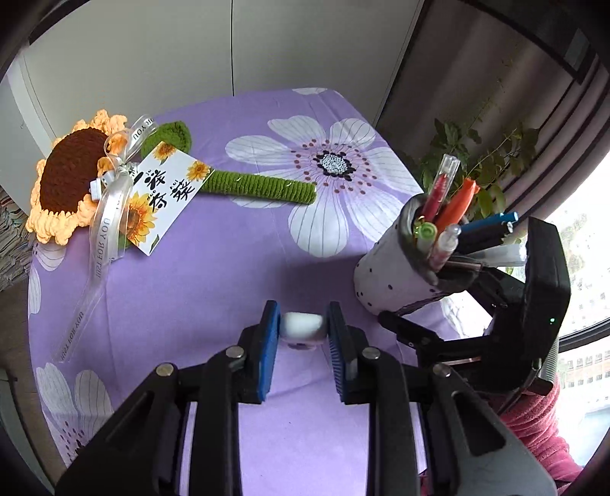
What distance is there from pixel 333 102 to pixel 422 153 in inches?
20.34

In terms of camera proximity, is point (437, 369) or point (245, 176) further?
point (245, 176)

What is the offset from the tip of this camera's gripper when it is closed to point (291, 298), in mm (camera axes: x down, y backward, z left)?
(8, -70, 12)

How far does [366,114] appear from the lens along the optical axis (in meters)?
0.743

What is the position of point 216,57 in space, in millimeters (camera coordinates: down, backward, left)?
(-449, -380, 210)

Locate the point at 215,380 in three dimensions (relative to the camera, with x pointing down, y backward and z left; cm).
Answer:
(4.1, -6.1, 2.8)

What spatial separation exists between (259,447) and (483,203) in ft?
2.093

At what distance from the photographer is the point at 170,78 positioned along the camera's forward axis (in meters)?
0.369

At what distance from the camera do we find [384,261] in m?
0.152

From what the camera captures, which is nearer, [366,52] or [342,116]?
[342,116]

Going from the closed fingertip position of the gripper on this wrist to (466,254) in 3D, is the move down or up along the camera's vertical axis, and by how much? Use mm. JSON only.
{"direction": "up", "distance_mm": 31}

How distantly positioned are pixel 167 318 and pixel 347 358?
0.171 m

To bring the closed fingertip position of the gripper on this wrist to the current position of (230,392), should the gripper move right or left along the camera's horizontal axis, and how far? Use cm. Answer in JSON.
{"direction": "left", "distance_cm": 2.2}

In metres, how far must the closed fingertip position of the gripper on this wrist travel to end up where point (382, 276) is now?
0.063

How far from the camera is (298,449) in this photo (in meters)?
0.142

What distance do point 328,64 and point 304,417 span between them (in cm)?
74.9

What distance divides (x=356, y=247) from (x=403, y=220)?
0.334ft

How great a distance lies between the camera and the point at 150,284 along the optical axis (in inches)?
7.29

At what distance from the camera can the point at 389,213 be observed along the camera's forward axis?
258 millimetres

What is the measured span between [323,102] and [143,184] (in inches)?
12.34

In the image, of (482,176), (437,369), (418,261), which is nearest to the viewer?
(437,369)

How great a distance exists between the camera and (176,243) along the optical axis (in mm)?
207

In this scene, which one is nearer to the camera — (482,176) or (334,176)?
(334,176)

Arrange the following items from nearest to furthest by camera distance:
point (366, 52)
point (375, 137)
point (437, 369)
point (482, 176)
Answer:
point (437, 369) → point (375, 137) → point (482, 176) → point (366, 52)

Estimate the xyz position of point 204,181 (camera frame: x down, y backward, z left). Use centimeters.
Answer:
(-6.7, -21.0, 10.1)

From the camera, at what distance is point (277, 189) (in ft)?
0.746

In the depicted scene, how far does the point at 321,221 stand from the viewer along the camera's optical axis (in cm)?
24.0
